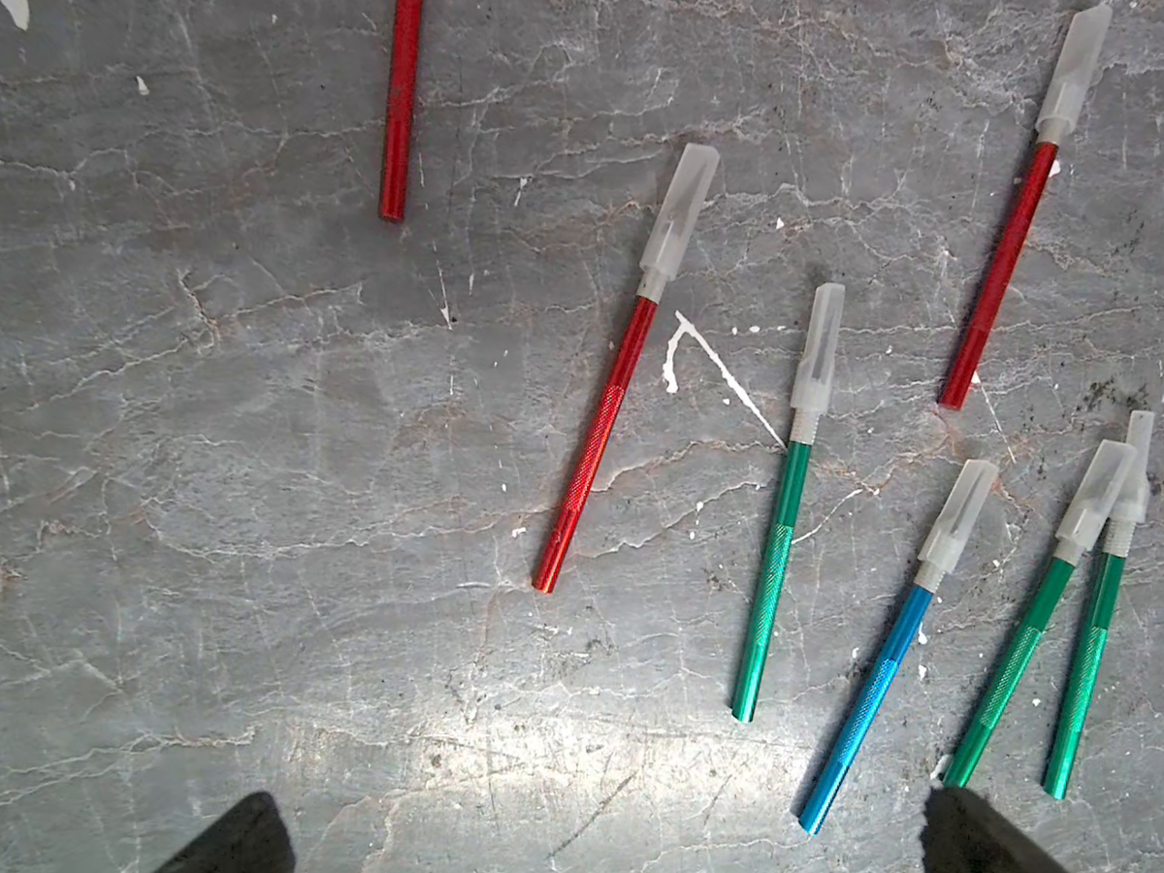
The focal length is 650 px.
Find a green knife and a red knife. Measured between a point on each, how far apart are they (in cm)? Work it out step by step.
Green knife: pixel (818, 346), depth ≈ 21.9 cm
Red knife: pixel (679, 210), depth ≈ 20.7 cm
Gap in the image plane ≈ 6.1 cm
Depth gap = 21.9 - 20.7 = 1.2 cm
Distance = sqrt(gap in the image plane^2 + depth gap^2) = sqrt(6.1^2 + 1.2^2) = 6.2 cm
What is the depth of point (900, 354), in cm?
23.6
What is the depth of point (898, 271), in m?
0.23
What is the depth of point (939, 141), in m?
0.23
